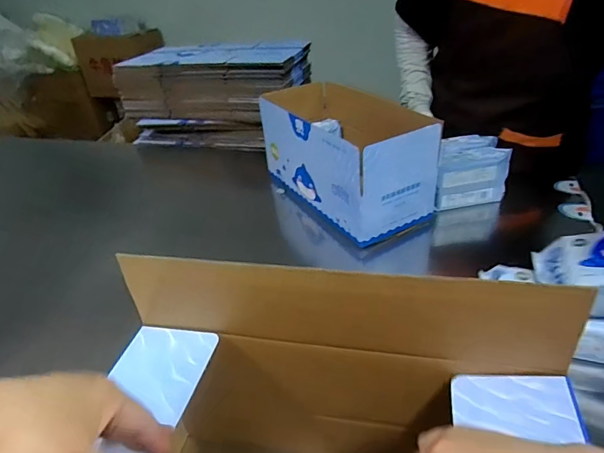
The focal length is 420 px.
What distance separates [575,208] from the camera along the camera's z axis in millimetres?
1019

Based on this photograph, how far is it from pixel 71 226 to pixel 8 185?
0.864ft

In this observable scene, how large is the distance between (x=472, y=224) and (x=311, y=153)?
439mm

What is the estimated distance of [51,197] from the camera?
1.609 m

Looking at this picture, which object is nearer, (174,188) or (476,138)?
(476,138)

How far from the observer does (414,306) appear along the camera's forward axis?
348mm

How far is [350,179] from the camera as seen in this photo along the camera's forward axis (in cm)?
79.7

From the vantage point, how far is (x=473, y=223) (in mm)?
1029

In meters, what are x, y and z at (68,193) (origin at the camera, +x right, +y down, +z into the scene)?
(-0.899, -0.126, 1.617)

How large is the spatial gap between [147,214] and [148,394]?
1.464m

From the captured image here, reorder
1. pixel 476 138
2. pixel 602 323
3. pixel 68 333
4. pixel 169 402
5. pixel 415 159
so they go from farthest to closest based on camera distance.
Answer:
pixel 68 333, pixel 476 138, pixel 415 159, pixel 602 323, pixel 169 402

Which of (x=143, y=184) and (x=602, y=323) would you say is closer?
(x=602, y=323)

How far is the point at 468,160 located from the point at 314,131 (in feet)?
1.203

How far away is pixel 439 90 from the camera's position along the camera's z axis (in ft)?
3.514

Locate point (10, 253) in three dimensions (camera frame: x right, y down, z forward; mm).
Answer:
(-1101, 101, 1591)

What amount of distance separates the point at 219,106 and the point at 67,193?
27.10 inches

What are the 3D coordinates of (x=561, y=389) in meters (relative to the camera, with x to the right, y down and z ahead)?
(0.217, 0.136, 0.351)

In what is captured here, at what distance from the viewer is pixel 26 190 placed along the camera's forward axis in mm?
1586

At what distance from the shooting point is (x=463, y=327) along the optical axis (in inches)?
13.87

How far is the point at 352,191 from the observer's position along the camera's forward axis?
80.9 centimetres

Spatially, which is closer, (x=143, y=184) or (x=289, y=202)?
(x=289, y=202)

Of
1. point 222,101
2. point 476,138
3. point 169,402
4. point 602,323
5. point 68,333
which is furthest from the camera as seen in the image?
point 68,333

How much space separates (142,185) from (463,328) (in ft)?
5.169
